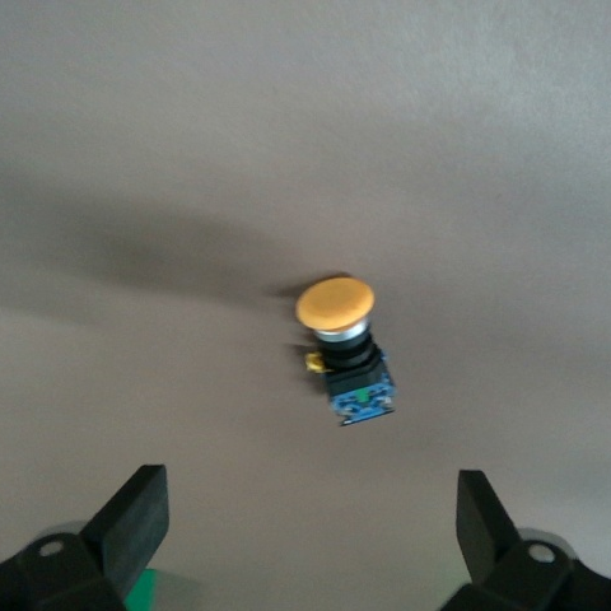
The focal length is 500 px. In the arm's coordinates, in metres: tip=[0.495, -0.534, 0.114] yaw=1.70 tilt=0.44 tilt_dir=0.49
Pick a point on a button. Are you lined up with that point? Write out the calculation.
Button: at (343, 350)
Going straight down, the gripper lands at: (286, 320)
Error right in the image: about 0.026 m
Error up in the image: about -0.006 m
Image right, in the arm's axes = (cos(yaw), sin(yaw)) = (cos(1.70), sin(1.70)) = (-0.129, 0.992)
Image up, in the arm's axes = (-sin(yaw), cos(yaw)) = (-0.992, -0.129)
Move = error right * image right + error up * image up = 0.026 * (-0.129, 0.992) + (-0.006) * (-0.992, -0.129) = (0.003, 0.027) m
New position = tip + move = (0.495, -0.534) + (0.003, 0.027) = (0.498, -0.507) m
Distance to move = sqrt(0.003^2 + 0.027^2) = 0.027 m
Lined up (within 0.02 m)? 0.027 >= 0.02, so no
